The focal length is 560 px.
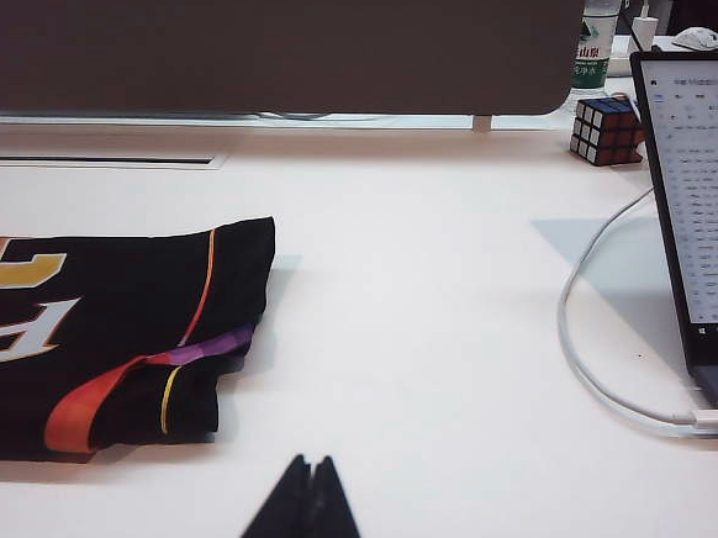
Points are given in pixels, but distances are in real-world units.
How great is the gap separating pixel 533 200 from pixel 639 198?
9.7 centimetres

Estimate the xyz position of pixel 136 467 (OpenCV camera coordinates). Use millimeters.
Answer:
(-108, 96, 277)

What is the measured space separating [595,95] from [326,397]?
2.092ft

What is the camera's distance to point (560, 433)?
0.953 ft

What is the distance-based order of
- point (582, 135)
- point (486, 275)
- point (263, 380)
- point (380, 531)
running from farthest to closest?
1. point (582, 135)
2. point (486, 275)
3. point (263, 380)
4. point (380, 531)

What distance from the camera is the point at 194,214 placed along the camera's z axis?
515 mm

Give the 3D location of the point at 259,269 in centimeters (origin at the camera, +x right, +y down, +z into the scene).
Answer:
(-7.0, 0.0, 39.4)

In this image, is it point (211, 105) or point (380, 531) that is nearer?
point (380, 531)

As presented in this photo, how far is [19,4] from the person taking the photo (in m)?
0.662

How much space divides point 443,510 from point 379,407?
68 millimetres

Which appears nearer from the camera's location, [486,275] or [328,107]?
[486,275]

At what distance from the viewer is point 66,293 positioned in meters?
0.395

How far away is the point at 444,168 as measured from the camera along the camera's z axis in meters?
0.604

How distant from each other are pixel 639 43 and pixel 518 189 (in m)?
0.567

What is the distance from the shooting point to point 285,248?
18.07 inches

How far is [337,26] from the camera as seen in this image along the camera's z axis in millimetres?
647

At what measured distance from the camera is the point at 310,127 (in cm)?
73.1

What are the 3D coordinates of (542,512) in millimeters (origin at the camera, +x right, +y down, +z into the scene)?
(82, 109, 252)

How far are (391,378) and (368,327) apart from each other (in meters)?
0.050

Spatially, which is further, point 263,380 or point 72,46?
point 72,46

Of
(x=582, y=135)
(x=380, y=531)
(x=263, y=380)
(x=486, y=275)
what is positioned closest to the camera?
(x=380, y=531)

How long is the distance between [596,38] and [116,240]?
0.623 metres

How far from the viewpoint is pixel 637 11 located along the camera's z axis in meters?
0.975
